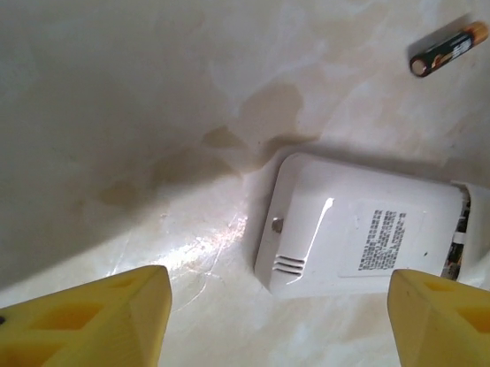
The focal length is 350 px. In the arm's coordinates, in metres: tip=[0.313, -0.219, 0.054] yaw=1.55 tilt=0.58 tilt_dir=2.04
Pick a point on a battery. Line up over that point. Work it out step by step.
Battery: pixel (450, 48)
Going straight down, the gripper lands at: (226, 233)
Error right in the picture ≈ 0.099 m
Error up in the picture ≈ 0.070 m
Picture right, in the arm's axes = (cos(yaw), sin(yaw)) = (cos(1.55), sin(1.55)) = (0.021, 1.000)
Picture up, in the arm's axes = (-sin(yaw), cos(yaw)) = (-1.000, 0.021)
Move = error right × picture right + error up × picture up = 0.099 × (0.021, 1.000) + 0.070 × (-1.000, 0.021) = (-0.068, 0.100) m
New position = tip + move = (0.313, -0.219) + (-0.068, 0.100) = (0.245, -0.119) m
Distance to move = √((-0.068)² + 0.100²) = 0.121 m
Already lined up (within 0.02 m)? 0.121 ≥ 0.02, so no
